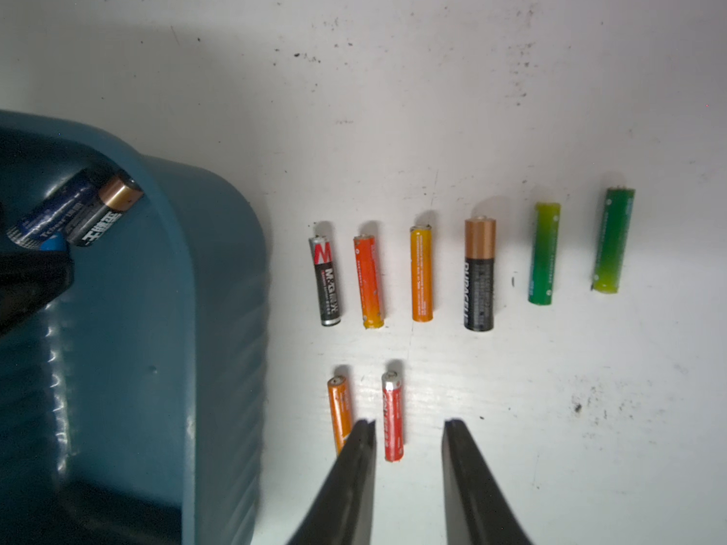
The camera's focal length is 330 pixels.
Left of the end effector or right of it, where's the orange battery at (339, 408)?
left

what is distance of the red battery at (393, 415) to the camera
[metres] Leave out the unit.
0.166

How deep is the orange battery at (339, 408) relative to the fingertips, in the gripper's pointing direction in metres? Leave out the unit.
0.055

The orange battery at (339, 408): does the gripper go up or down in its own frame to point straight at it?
down

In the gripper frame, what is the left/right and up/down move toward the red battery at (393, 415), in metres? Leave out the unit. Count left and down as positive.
[0.004, 0.055]

